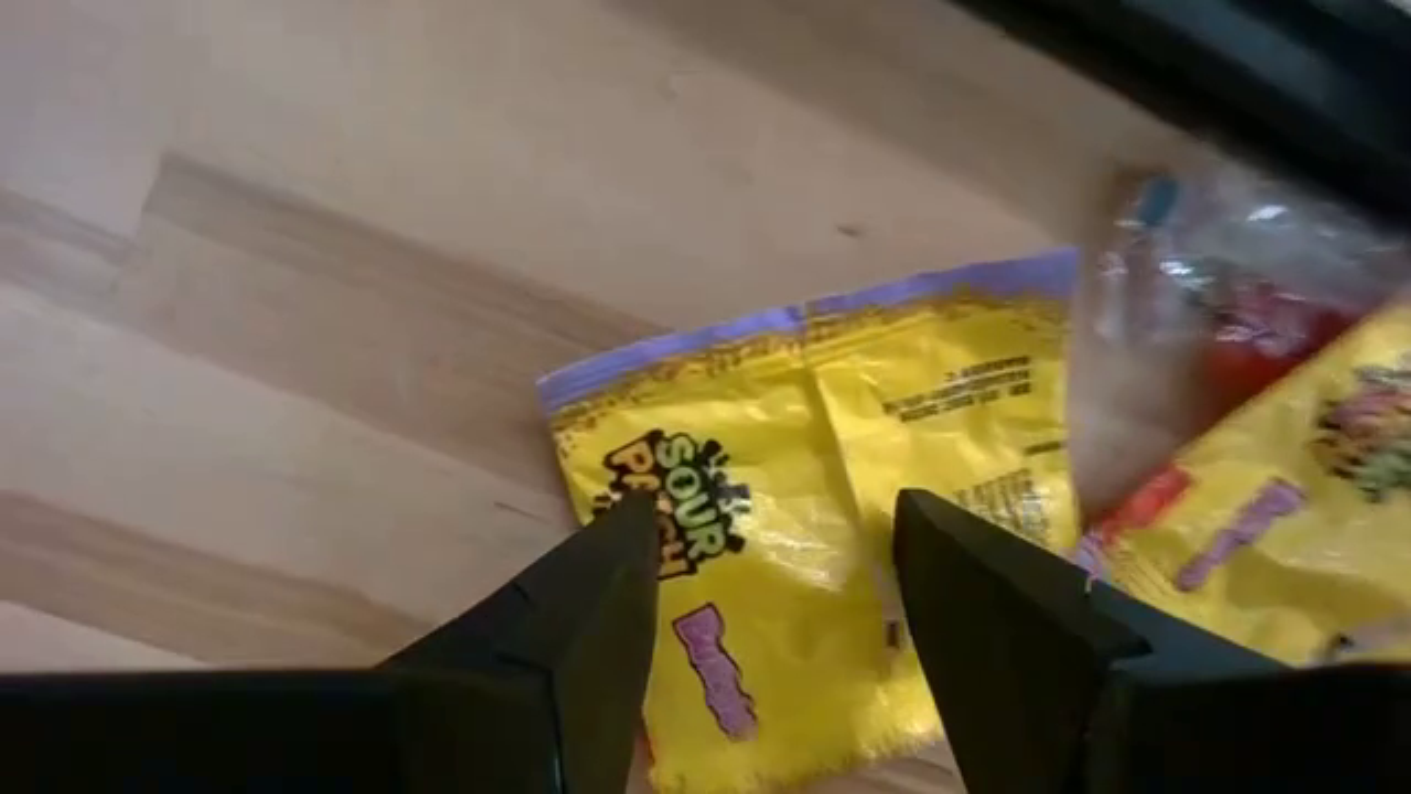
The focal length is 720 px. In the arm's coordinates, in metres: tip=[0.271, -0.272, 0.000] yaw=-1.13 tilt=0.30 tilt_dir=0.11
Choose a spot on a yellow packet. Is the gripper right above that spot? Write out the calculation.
Yellow packet: at (805, 530)
Going straight down, the gripper lands at: (788, 519)
Offset right in the picture ≈ 0.003 m
Offset up in the picture ≈ -0.001 m
Picture right, in the arm's axes = (cos(yaw), sin(yaw)) = (cos(-1.13), sin(-1.13)) = (0.427, -0.904)
Picture up, in the arm's axes = (-sin(yaw), cos(yaw)) = (0.904, 0.427)
Move = offset right · picture right + offset up · picture up = 0.003 · (0.427, -0.904) + (-0.001) · (0.904, 0.427) = (0.000, -0.003) m
Target = tip + move = (0.271, -0.272) + (0.000, -0.003) = (0.271, -0.275) m
Distance to move = √(0.000² + (-0.003)²) = 0.003 m
Lined up (within 0.02 m)? 0.003 < 0.02, so yes
